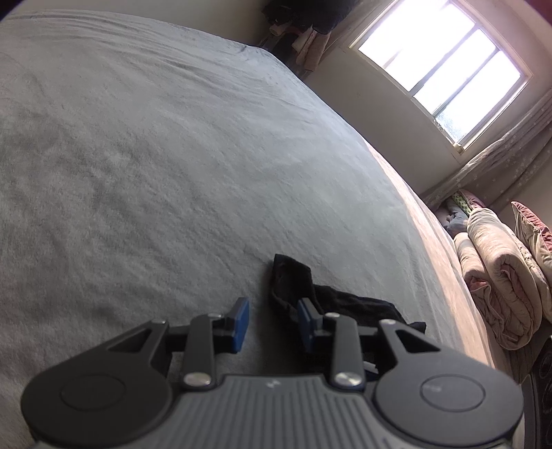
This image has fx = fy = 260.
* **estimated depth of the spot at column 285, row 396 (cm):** 5.3
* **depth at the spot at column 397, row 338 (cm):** 7.8
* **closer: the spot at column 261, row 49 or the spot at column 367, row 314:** spot at column 367, row 314
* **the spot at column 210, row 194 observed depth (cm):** 21.0
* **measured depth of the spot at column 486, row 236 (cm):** 81.9
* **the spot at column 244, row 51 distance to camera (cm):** 86.5
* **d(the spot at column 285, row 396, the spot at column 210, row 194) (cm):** 18.3
